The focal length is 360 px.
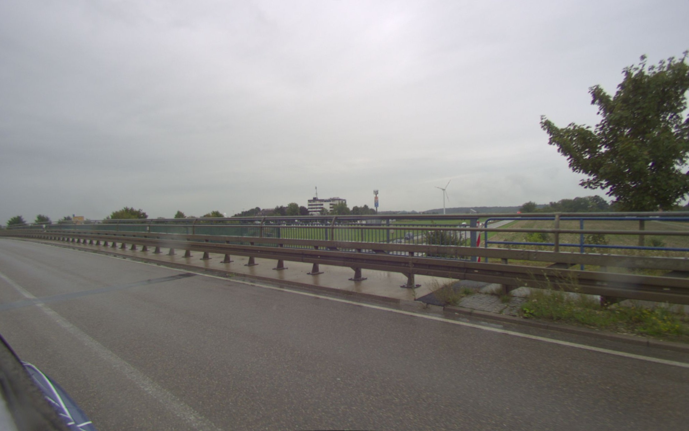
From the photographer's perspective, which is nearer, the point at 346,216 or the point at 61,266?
the point at 346,216

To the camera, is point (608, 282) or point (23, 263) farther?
point (23, 263)

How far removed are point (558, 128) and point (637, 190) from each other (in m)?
3.23

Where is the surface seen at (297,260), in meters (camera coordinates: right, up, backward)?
(-1.01, -1.09, -8.68)

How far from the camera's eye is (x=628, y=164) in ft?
33.3

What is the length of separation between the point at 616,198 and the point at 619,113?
2509 mm

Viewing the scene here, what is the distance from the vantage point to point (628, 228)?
15.9 feet

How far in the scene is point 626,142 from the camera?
994cm

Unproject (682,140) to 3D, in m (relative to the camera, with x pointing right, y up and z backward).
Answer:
(9.51, 1.98, -9.92)

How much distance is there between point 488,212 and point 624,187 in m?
8.03

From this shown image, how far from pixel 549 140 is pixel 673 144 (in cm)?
338

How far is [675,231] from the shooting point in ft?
15.0

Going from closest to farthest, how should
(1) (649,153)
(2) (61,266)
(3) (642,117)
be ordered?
(1) (649,153), (3) (642,117), (2) (61,266)

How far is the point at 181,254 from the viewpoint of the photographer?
1400cm

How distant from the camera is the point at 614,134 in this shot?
10.9m

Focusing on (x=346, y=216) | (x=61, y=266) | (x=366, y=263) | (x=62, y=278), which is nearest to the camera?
(x=366, y=263)

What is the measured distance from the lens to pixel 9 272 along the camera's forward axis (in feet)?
35.4

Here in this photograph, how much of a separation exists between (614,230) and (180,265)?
11042 millimetres

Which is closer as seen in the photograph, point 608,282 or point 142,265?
point 608,282

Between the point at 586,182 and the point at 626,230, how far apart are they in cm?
892

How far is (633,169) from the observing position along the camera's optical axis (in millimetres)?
10242

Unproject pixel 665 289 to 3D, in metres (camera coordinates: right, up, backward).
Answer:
(4.01, -0.90, -4.40)

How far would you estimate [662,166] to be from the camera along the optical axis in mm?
10310
